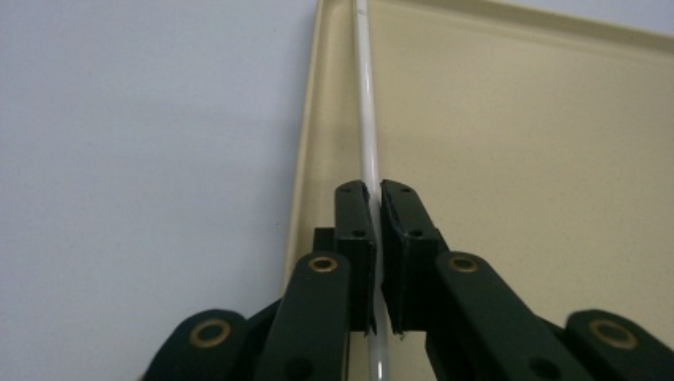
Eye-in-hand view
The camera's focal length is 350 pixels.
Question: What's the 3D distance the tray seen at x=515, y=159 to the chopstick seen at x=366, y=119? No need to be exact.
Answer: approx. 0.07 meters

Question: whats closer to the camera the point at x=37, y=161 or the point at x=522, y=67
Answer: the point at x=37, y=161

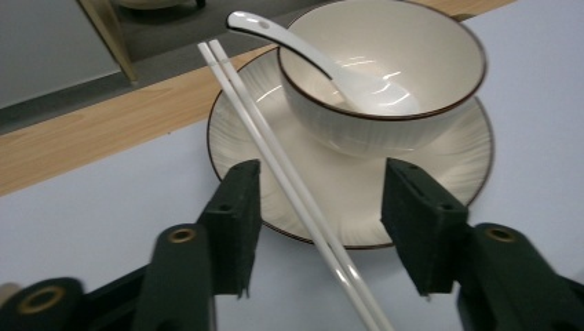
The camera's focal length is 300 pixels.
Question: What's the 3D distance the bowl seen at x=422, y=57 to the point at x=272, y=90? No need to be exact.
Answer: approx. 0.11 meters

